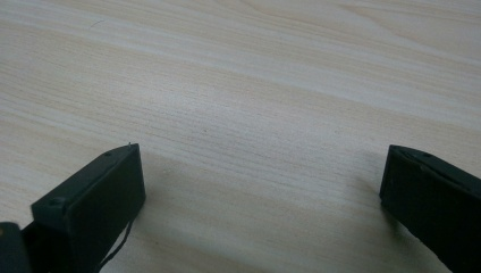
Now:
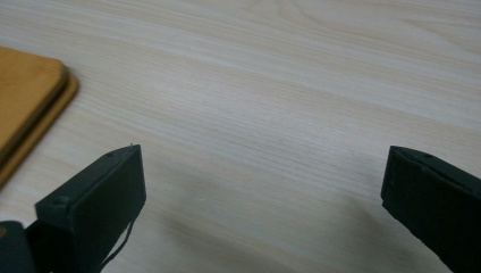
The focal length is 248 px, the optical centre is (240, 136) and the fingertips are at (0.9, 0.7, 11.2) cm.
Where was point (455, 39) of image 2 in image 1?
[387, 24]
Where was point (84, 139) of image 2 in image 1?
out of view
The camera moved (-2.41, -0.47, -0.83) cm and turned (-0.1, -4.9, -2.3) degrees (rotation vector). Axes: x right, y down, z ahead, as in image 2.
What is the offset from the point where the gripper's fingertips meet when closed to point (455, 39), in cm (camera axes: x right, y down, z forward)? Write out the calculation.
Same point in image 1: (387, 24)
Lens distortion: small
With the camera's turn undone = (387, 24) rotated by (0.1, 4.9, 2.3) degrees = (422, 24)
Parallax in x = 422 - 455 = -33 px
Pixels from centre = 422 - 240 = 182 px
Depth = (focal length * move right - pixels from centre * move ahead) / parallax = (248 * (-2.41) - 182 * (-0.83)) / (-33) = (-597.68 - (-151.06)) / (-33) = -446.62 / (-33) = 13.5 cm
Right of the camera ≈ 11.9 cm
Down from the camera ≈ -5.3 cm
Offset = (right, down, depth) - fingertips = (11.9, -5.3, 13.5) - (0.9, 0.7, 11.2) = (11.0, -6.0, 2.3) cm
Would the fingertips close on that exact spot? no
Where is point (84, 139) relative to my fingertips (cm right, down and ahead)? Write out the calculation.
Same point in image 1: out of view, so can't triangulate
Estimated depth ≈ 12.6 cm
Right of the camera = (x - centre x) * depth / focal length = (84 - 240) * 12.6 / 248 = -7.9 cm
Down from the camera = (y - centre y) * depth / focal length = (139 - 136) * 12.6 / 248 = 0.2 cm
Offset = (right, down, depth) - fingertips = (-7.9, 0.2, 12.6) - (0.9, 0.7, 11.2) = (-8.8, -0.5, 1.4) cm
Would the fingertips close on that exact spot? no
